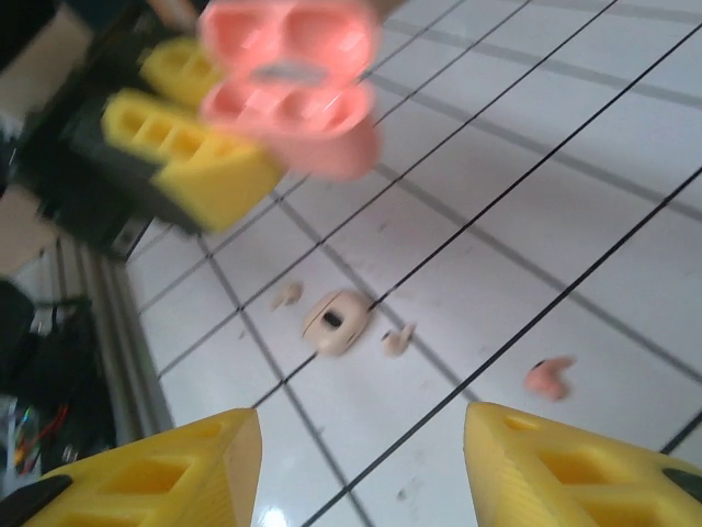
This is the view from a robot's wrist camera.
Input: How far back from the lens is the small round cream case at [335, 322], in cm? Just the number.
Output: 33.4
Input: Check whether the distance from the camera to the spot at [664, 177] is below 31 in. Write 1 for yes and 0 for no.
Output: 1
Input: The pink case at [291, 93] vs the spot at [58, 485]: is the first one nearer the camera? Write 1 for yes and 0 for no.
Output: 0
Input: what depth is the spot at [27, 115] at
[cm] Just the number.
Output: 16.4
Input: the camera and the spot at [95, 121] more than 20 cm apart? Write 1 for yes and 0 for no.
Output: 0
